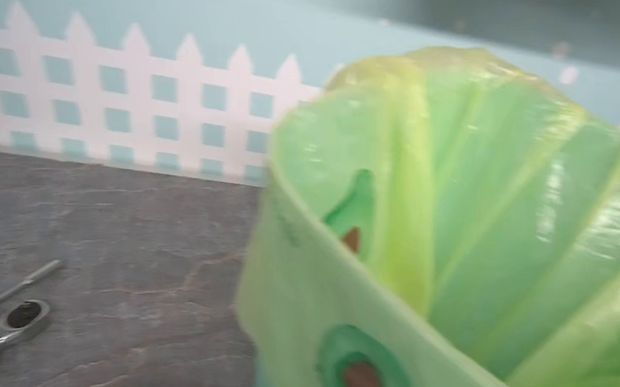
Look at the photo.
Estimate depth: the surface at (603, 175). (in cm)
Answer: Approx. 24.3 cm
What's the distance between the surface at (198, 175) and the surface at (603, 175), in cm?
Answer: Approx. 48.2 cm
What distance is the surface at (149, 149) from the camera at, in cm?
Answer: Approx. 57.9 cm
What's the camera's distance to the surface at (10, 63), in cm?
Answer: Approx. 51.1 cm
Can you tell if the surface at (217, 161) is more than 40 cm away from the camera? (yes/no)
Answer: Yes
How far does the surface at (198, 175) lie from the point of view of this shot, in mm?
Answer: Approx. 596 mm
